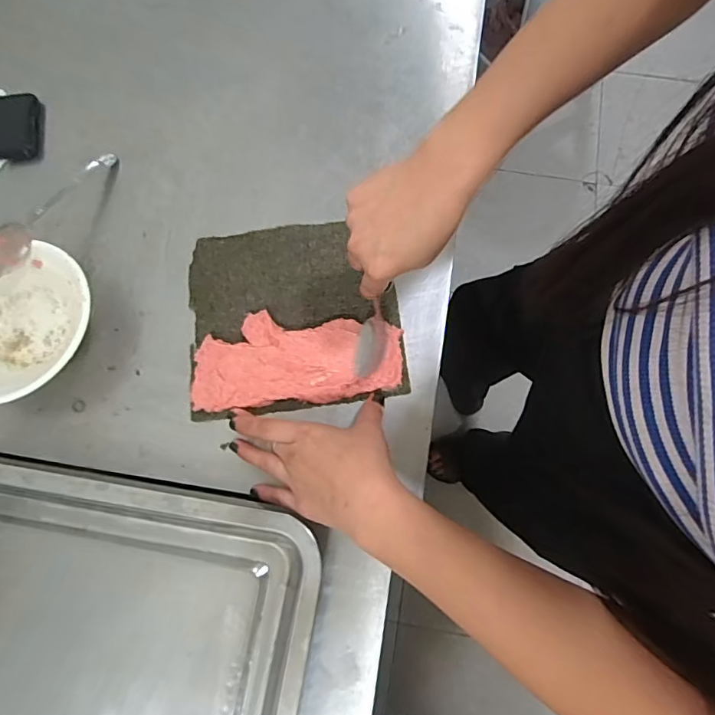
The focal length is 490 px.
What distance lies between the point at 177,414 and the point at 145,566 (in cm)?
12.4

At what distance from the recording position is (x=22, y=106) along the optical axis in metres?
0.53

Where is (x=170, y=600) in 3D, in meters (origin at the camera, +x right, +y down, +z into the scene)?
(-0.150, 0.194, 0.427)

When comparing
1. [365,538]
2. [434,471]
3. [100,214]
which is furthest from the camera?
[434,471]

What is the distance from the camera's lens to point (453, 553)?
307 millimetres

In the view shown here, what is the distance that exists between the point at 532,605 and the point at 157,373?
1.177 ft

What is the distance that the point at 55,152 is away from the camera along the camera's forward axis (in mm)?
527

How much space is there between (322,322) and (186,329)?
0.13m

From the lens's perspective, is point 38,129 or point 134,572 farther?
point 38,129

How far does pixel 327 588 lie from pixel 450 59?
1.812ft

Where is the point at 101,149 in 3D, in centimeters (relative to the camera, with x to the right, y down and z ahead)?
(-27.2, -22.3, 52.3)

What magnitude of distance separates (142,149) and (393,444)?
1.321ft

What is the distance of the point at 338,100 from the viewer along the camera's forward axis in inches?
20.40

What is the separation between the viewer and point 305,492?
1.248ft

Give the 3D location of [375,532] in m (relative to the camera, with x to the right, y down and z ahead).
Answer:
(0.012, 0.110, 0.325)

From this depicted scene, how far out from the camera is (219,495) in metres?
0.44

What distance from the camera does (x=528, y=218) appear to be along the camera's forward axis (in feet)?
4.50

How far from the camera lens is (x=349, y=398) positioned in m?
0.45

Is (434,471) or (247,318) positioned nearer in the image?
(247,318)

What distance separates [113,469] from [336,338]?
223 mm

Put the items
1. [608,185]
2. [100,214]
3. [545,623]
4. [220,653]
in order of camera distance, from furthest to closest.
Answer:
[608,185]
[100,214]
[220,653]
[545,623]

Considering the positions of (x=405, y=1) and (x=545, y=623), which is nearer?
(x=545, y=623)

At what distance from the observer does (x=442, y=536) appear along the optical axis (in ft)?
1.03
